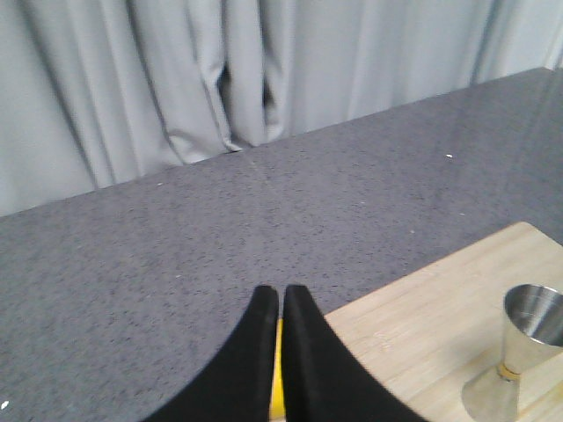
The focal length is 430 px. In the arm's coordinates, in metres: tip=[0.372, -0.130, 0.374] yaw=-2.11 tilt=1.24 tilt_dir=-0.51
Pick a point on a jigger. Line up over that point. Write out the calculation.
Jigger: at (532, 334)
Where the gripper would land: below the image
Error right in the image ≈ 0.161 m
Error up in the image ≈ 0.095 m
Image right, in the arm's axes = (cos(yaw), sin(yaw)) = (cos(-2.11), sin(-2.11)) = (-0.513, -0.858)
Image up, in the arm's axes = (-sin(yaw), cos(yaw)) = (0.858, -0.513)
Move = error right · image right + error up · image up = 0.161 · (-0.513, -0.858) + 0.095 · (0.858, -0.513) = (-0.001, -0.187) m
New position = tip + move = (0.372, -0.130) + (-0.001, -0.187) = (0.371, -0.317) m
Length of the move = √((-0.001)² + (-0.187)²) = 0.187 m
Lined up already (within 0.02 m)? 0.187 ≥ 0.02, so no
